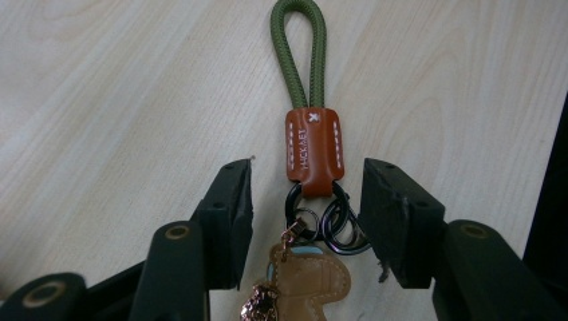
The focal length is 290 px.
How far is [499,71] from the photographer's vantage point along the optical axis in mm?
150

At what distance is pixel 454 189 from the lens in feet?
0.439

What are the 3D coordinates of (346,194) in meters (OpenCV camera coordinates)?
(0.028, 0.015, 0.127)

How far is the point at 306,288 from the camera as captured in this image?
11.5 cm

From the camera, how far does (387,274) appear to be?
0.398 feet

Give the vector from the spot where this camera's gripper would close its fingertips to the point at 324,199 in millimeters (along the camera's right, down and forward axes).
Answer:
(8, 11, 16)

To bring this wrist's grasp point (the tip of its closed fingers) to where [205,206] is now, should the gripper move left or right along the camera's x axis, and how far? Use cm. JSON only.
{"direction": "left", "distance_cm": 3.0}

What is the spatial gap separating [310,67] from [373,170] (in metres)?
0.074

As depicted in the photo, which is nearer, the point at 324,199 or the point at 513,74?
the point at 324,199

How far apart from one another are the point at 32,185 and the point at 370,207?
14.2cm

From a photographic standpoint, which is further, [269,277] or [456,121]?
[456,121]

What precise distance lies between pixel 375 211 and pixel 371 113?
0.221ft

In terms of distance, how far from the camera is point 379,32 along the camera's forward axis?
0.500ft

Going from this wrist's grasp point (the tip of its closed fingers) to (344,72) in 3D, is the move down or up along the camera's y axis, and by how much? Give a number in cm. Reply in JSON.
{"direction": "up", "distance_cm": 5.1}

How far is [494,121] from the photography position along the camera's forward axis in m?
0.143

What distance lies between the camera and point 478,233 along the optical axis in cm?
6.7

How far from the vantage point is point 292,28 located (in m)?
0.151

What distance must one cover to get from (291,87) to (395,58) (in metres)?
0.059

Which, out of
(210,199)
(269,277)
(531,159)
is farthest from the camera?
(531,159)

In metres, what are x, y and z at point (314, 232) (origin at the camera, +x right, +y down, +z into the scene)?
(0.013, 0.031, 0.122)

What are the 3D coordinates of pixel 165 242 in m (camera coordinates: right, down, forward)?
(-0.025, 0.018, 0.063)

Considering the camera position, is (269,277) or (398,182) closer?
(398,182)

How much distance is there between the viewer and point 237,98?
0.140 m

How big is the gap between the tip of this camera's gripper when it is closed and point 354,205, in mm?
31

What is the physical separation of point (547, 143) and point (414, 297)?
10.2 cm

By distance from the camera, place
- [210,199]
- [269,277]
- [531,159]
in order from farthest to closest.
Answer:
[531,159] → [269,277] → [210,199]

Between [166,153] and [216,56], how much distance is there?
5.4cm
